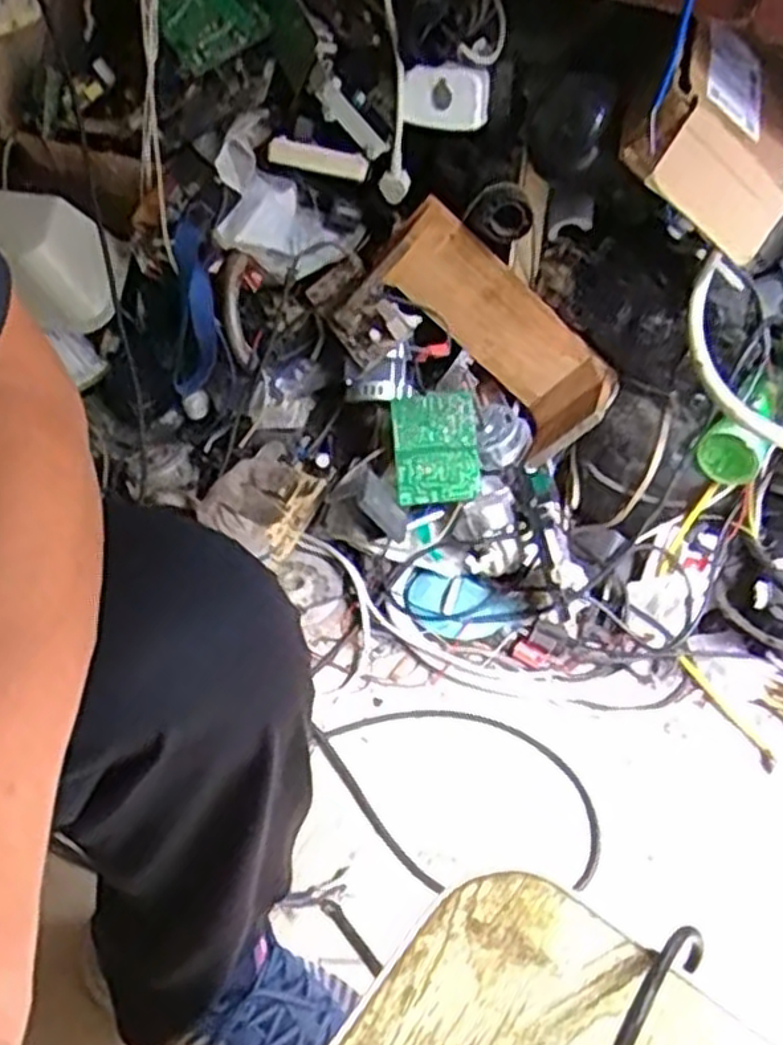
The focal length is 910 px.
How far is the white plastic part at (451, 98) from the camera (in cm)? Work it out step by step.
Edge pixels: (401, 99), (490, 99)
True size ~ 8.8 cm
Size in the image = 490 - 401 = 89 px
Distance = focal length * true size / size in the image = 910 * 8.8 / 89 = 90.0 cm
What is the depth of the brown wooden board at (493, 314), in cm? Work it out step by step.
Edge pixels: (380, 254), (575, 441)
True size ~ 30.6 cm
Size in the image = sqrt((575 - 380)**2 + (441 - 254)**2) = 270 px
Distance = focal length * true size / size in the image = 910 * 30.6 / 270 = 103.1 cm
